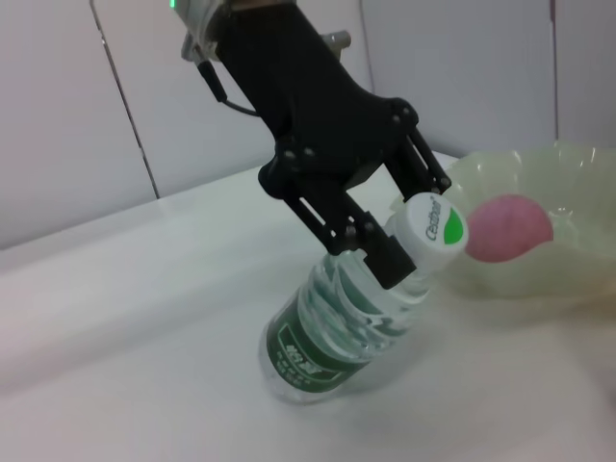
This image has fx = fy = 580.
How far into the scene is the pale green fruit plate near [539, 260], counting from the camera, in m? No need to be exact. 0.39m
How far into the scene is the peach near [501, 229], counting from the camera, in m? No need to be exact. 0.43m
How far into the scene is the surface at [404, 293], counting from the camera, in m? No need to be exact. 0.29m
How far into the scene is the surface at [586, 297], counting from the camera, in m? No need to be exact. 0.42m
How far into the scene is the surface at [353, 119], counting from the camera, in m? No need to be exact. 0.28m
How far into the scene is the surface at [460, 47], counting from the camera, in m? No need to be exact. 0.67m
